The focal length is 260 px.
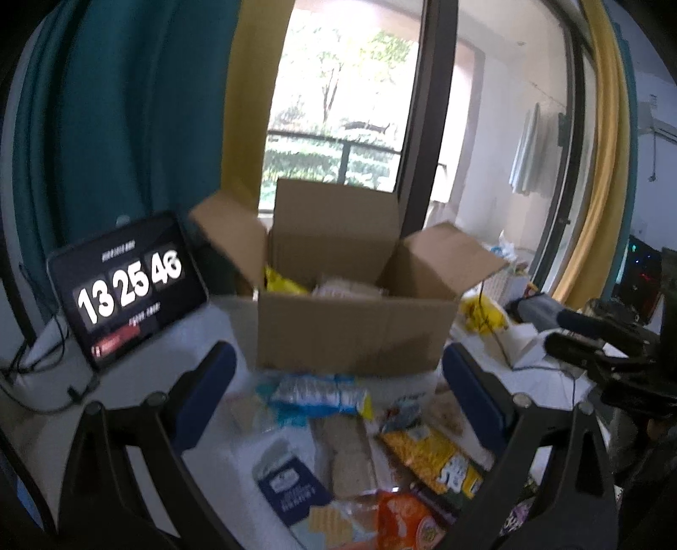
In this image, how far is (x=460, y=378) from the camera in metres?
0.091

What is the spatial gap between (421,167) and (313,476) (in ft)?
1.864

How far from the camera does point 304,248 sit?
50.4cm

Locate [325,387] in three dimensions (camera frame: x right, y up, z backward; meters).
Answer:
(-0.012, -0.118, -0.252)

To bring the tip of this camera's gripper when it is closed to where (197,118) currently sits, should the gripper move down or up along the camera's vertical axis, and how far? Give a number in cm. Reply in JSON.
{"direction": "up", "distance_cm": 26.0}

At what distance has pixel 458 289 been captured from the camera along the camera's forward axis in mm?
351

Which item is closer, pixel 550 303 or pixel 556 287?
pixel 550 303

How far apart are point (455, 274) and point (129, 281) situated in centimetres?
50.4

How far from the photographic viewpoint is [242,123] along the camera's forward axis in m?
0.341

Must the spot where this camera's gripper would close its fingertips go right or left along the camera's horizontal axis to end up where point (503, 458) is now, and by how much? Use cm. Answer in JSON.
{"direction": "right", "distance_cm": 4.4}

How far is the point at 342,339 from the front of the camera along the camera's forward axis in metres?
0.306

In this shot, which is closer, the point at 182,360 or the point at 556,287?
the point at 182,360

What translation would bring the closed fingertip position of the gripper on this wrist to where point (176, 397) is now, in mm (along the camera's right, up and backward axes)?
(-53, -6, 64)

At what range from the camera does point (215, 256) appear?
0.450 metres

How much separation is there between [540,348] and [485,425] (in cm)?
43.2

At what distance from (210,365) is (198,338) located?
319 millimetres

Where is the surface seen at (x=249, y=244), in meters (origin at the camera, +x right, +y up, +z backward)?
(-0.119, 0.040, -0.341)

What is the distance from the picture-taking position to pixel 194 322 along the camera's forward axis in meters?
0.379

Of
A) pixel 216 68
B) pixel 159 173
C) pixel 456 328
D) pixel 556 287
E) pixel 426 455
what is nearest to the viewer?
pixel 426 455

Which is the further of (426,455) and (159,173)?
(159,173)

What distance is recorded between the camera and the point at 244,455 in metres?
0.214

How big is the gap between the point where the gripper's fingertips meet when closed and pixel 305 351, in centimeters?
18.8

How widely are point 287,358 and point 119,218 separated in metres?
0.336

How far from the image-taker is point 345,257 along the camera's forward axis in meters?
0.528

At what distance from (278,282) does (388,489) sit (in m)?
0.307

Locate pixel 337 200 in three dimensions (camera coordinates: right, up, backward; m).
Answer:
(0.002, 0.150, -0.515)

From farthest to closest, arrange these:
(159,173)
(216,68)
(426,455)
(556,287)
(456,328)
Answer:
(556,287)
(456,328)
(159,173)
(216,68)
(426,455)
